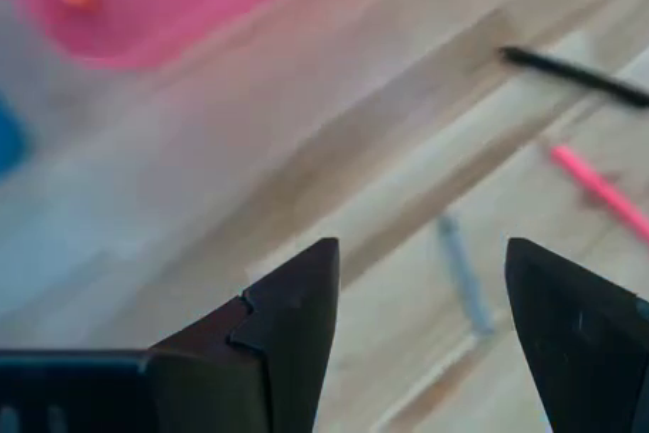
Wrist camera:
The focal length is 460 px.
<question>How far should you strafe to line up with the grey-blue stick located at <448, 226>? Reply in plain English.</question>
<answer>The off-center distance of the grey-blue stick located at <448, 226> from the gripper centerline is 1.1 in to the right.</answer>
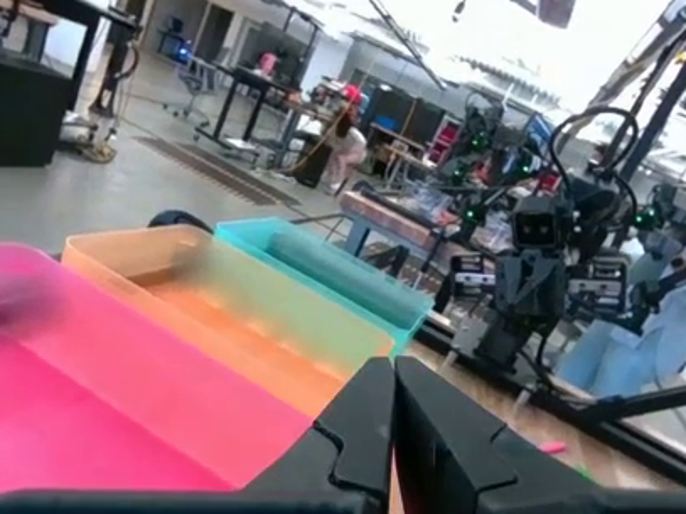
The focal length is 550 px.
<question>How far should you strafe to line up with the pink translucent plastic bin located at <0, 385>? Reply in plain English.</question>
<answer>The off-center distance of the pink translucent plastic bin located at <0, 385> from the gripper centerline is 9.2 in to the left.</answer>
